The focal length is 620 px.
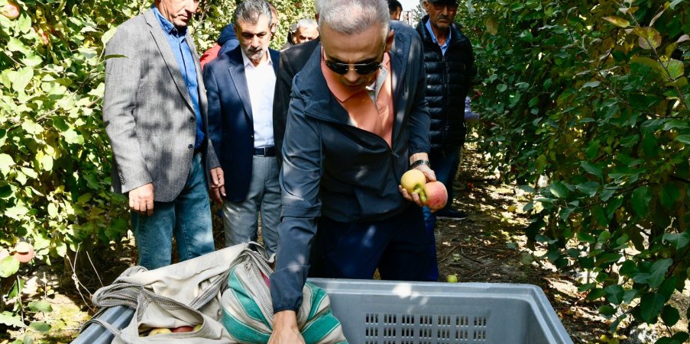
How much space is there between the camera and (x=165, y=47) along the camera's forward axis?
3.12 meters

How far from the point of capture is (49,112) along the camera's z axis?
7.94ft

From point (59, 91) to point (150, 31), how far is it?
87 centimetres

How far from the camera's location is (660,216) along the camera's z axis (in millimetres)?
1731

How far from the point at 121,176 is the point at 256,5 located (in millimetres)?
1319

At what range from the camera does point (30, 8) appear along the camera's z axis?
293 centimetres

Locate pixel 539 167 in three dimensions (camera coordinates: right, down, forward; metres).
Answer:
(0.98, -0.02, 3.10)

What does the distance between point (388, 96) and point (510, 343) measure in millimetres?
930

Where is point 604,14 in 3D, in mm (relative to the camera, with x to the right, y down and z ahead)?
(1054, -638, 2479)

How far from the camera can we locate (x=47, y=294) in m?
4.23

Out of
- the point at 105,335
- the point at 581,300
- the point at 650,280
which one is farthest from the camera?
the point at 581,300

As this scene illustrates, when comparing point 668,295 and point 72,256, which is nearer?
point 668,295

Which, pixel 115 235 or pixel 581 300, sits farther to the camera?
pixel 581 300

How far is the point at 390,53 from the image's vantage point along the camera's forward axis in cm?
222

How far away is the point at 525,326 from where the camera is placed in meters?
1.77

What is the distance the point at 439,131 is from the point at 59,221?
9.18 ft

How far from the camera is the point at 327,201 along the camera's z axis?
7.39ft

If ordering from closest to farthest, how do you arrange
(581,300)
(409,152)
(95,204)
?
1. (409,152)
2. (95,204)
3. (581,300)

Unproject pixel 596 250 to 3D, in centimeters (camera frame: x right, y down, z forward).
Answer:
(72, 22, 174)

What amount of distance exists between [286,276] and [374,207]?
65 cm

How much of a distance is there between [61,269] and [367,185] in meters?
3.10

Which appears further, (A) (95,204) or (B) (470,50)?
(B) (470,50)

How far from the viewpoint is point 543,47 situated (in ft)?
12.3
